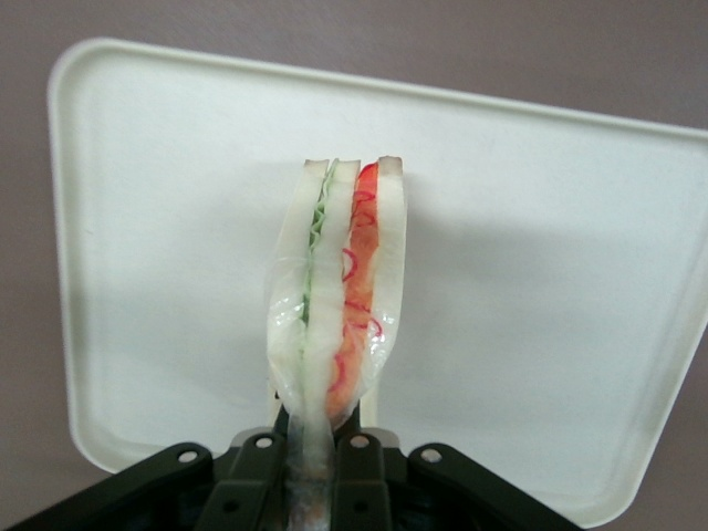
Q: From the camera, how far is the point at (266, 233)?
A: 25.0 cm
Q: Is the point at (139, 413) or the point at (373, 313) the nearer one?
A: the point at (373, 313)
Q: Give the depth of the point at (387, 323) relative to the camera.
A: 15.2 cm
Q: What's the depth to the point at (513, 159)?
A: 23.8 cm
Q: So how far is the point at (513, 159) from the point at (155, 459)?
A: 21.9 cm
Q: How far away does the point at (662, 487) sit from the point where this was shot?
A: 30.2 cm
Q: How far off is the point at (155, 459) from whoever took this picture?
A: 10.9 cm
Q: Using depth, how far is the point at (139, 413) from the point at (266, 233)?
A: 15.3 cm
